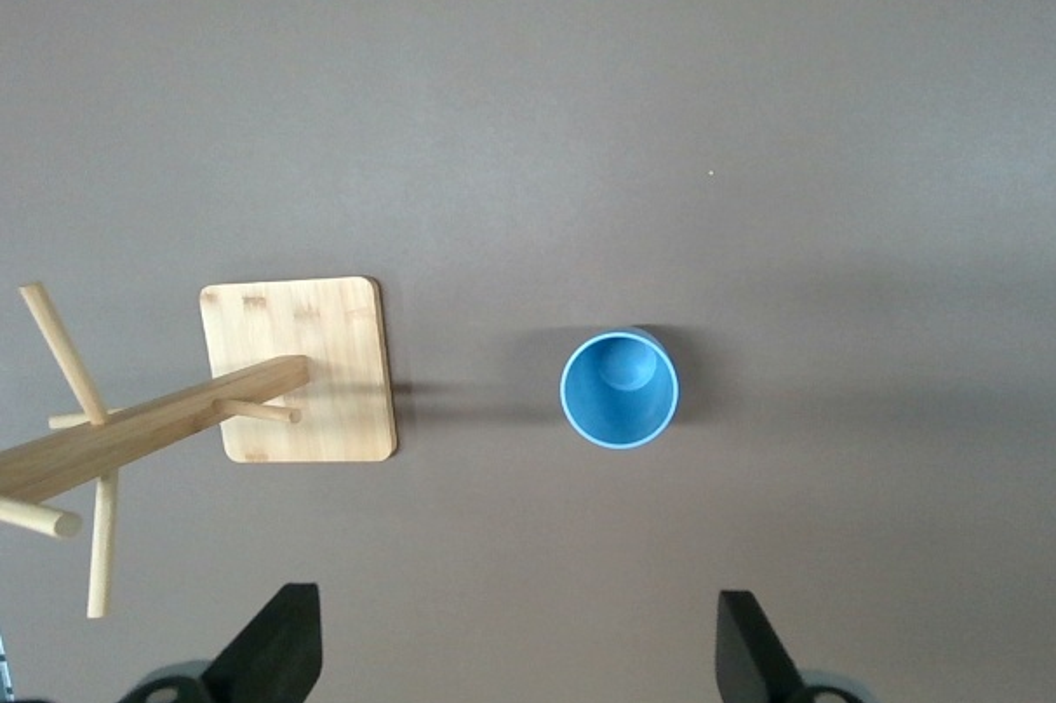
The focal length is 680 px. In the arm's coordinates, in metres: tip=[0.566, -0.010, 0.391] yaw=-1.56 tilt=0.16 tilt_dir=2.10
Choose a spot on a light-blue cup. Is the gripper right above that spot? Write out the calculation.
Light-blue cup: at (620, 387)
Going straight down, the gripper lands at: (618, 367)
Error right in the picture ≈ 0.001 m
Error up in the picture ≈ -0.015 m
Picture right, in the arm's axes = (cos(yaw), sin(yaw)) = (cos(-1.56), sin(-1.56)) = (0.011, -1.000)
Picture up, in the arm's axes = (-sin(yaw), cos(yaw)) = (1.000, 0.011)
Move = error right × picture right + error up × picture up = 0.001 × (0.011, -1.000) + (-0.015) × (1.000, 0.011) = (-0.015, -0.001) m
Goal = tip + move = (0.566, -0.010) + (-0.015, -0.001) = (0.551, -0.011) m
Distance to move = √((-0.015)² + (-0.001)²) = 0.015 m
Lined up (within 0.02 m)? 0.015 < 0.02, so yes
